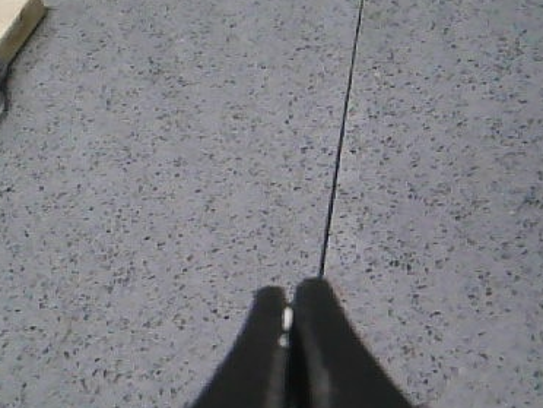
Operator: Please report the distance between the lens and pixel x=413, y=242. Give it in centimeters. Roughly is fine. Number only.
Robot: 30
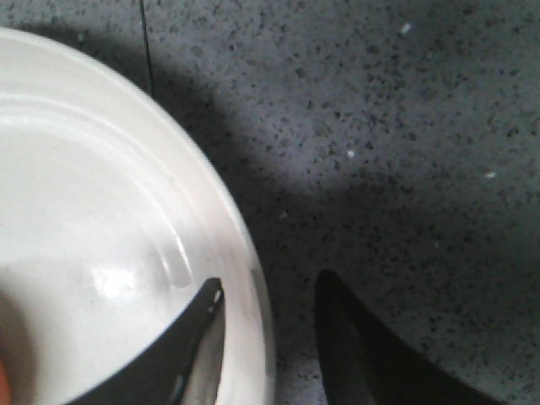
Operator: Please report the distance between the lens and pixel x=352, y=65. Give it in centimeters. Roughly is fine. Number only.
Robot: 14
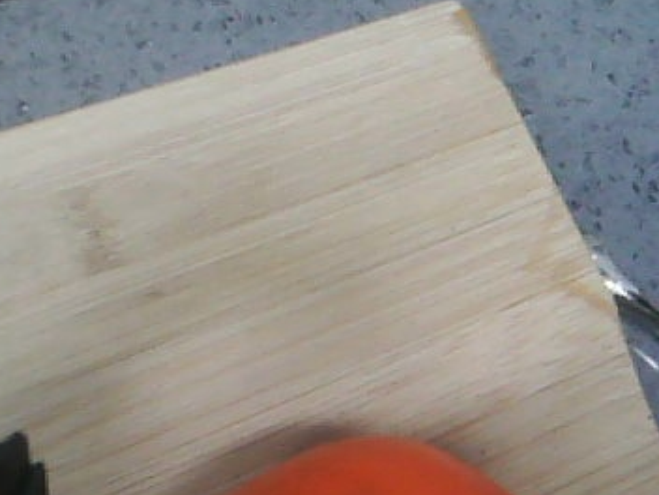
Operator: Please report the distance between the lens and pixel x=497, y=396. Give it in centimeters. Roughly is fine. Number only.
Robot: 19
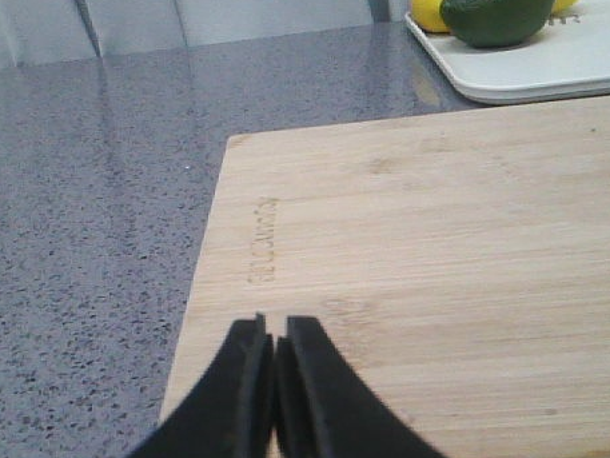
Operator: Please report the distance between the lens and pixel x=148, y=170. Give it in centimeters. Roughly is fine. Number only.
Robot: 39
